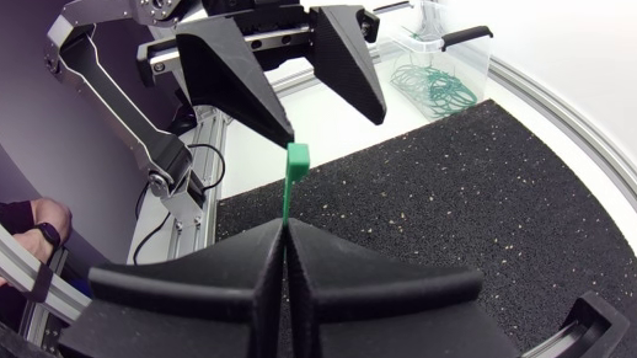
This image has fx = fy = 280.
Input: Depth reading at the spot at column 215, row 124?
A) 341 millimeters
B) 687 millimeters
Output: B
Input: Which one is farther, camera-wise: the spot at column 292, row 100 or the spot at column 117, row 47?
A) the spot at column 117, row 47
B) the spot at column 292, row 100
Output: A
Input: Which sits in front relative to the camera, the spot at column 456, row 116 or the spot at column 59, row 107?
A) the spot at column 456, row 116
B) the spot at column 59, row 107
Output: A
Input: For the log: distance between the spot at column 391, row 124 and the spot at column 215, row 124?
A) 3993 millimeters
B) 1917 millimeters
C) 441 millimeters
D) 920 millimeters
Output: C
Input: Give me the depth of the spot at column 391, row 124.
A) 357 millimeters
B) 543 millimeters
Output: B
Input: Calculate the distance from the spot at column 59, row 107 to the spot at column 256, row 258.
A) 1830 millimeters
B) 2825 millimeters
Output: A
